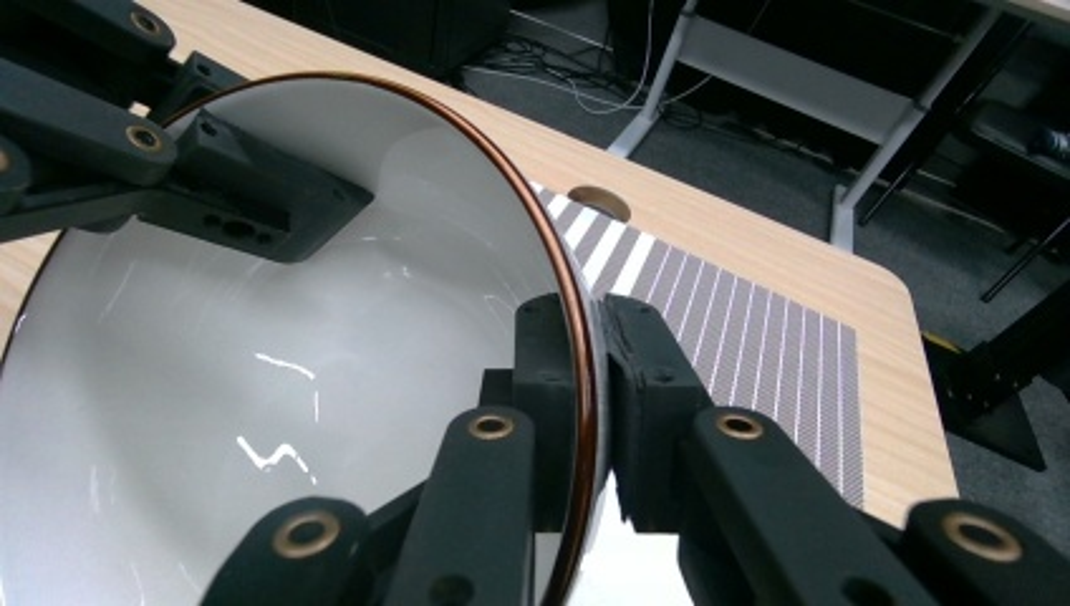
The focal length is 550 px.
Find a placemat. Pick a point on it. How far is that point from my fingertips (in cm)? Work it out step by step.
Where the fingertips would meet: at (577, 334), depth ~ 11.2 cm
Placemat: at (770, 352), depth ~ 34.2 cm
Ahead = object depth - fingertip depth = 34.2 - 11.2 = 23.0 cm
Right of the fingertips ~ 13.9 cm
Down from the fingertips ~ 2.5 cm
Distance = sqrt(ahead**2 + right**2 + down**2) = sqrt(23.0**2 + 13.9**2 + 2.5**2) = 27.0 cm
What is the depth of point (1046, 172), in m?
1.549
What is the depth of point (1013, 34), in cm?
163.6
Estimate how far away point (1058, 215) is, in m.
1.971
